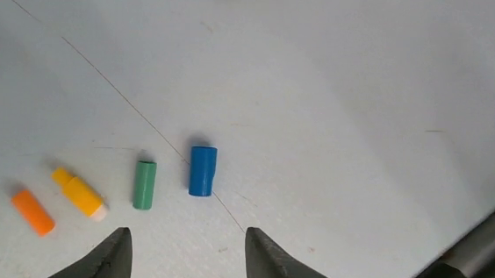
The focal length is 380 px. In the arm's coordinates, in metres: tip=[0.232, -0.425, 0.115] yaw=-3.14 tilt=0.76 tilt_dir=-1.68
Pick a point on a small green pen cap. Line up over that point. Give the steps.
Small green pen cap: pixel (147, 167)
Going straight down, the gripper lands at: (174, 198)
Offset right in the picture ≈ -0.018 m
Offset up in the picture ≈ 0.022 m
Picture right, in the arm's axes = (cos(yaw), sin(yaw)) = (cos(-3.14), sin(-3.14)) = (-1.000, -0.002)
Picture up, in the arm's axes = (-sin(yaw), cos(yaw)) = (0.002, -1.000)
Move = offset right × picture right + offset up × picture up = -0.018 × (-1.000, -0.002) + 0.022 × (0.002, -1.000) = (0.018, -0.022) m
New position = tip + move = (0.232, -0.425) + (0.018, -0.022) = (0.250, -0.447) m
Distance to move = √(0.018² + (-0.022)²) = 0.028 m
Lined up already (within 0.02 m)? 0.028 ≥ 0.02, so no
